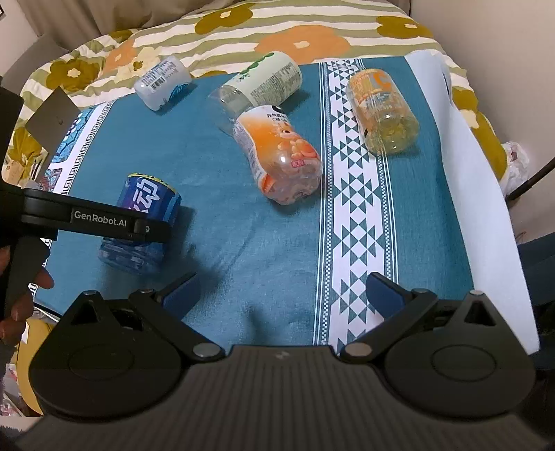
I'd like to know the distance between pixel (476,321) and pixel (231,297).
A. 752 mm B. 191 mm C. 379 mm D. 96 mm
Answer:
B
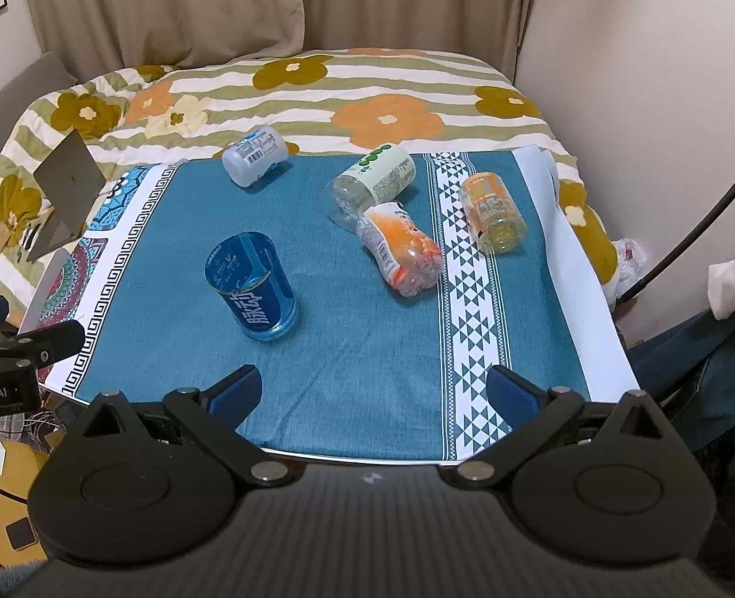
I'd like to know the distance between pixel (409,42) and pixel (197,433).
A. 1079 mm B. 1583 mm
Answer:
B
